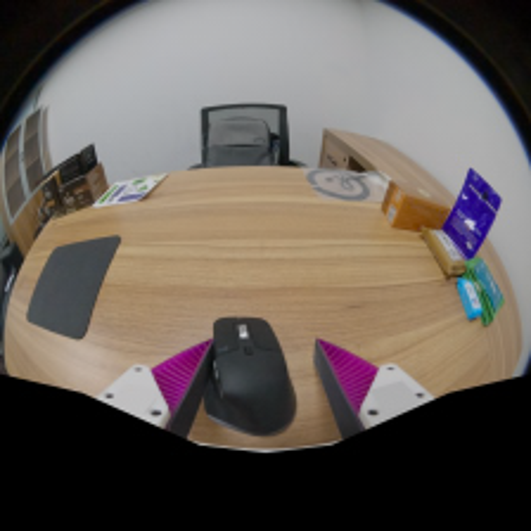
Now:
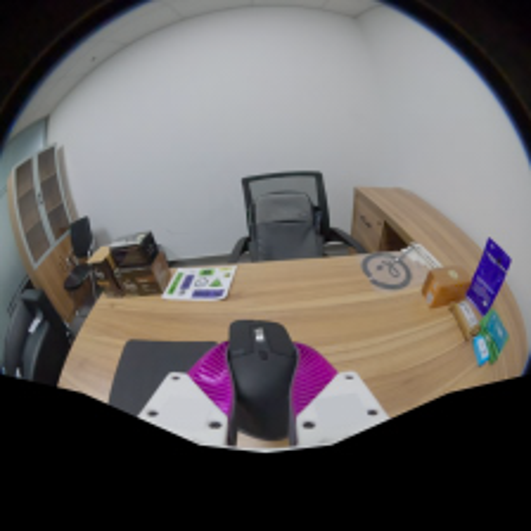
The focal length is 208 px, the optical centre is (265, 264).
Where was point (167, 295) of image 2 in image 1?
[97, 204]
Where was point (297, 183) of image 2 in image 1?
[258, 113]
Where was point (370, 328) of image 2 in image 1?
[303, 228]
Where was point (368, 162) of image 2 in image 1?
[345, 112]
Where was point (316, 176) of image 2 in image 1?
[280, 109]
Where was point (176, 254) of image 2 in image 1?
hidden
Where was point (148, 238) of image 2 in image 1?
[88, 149]
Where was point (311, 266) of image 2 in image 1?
[247, 171]
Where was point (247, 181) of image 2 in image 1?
[206, 111]
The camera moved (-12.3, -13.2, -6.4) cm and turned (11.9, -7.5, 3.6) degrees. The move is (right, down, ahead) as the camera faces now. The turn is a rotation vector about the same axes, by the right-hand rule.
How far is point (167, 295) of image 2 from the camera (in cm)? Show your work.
Same point in image 1: (97, 204)
Lens distortion: too large to triangulate
Depth by eye ≈ 54.2 cm
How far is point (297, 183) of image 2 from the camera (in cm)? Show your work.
Same point in image 1: (258, 113)
Lens distortion: too large to triangulate
Depth by eye ≈ 101.0 cm
